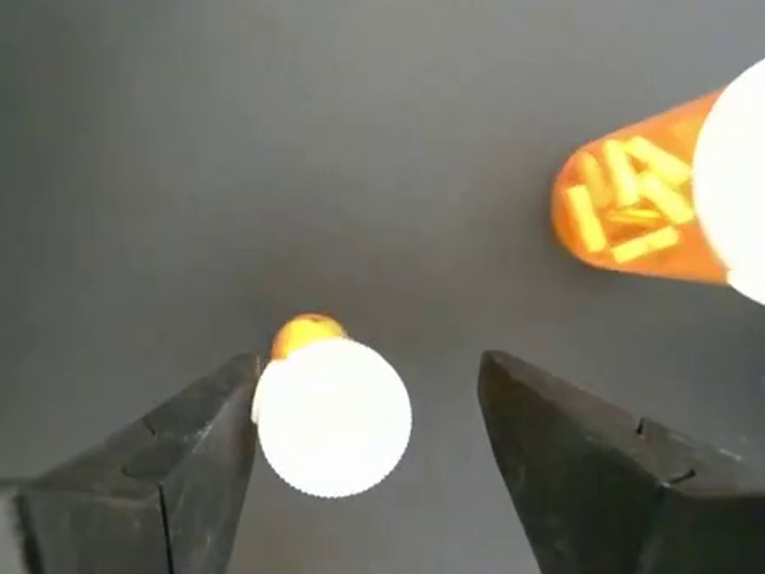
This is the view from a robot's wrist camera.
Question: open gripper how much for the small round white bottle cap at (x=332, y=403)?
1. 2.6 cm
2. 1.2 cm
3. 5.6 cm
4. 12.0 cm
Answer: 1

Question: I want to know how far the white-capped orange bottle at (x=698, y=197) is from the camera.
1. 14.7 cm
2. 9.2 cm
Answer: 2

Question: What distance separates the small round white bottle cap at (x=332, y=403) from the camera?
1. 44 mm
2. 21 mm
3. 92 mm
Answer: 3

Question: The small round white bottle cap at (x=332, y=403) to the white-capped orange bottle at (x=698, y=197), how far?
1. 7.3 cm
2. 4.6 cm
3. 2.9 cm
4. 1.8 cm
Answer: 1

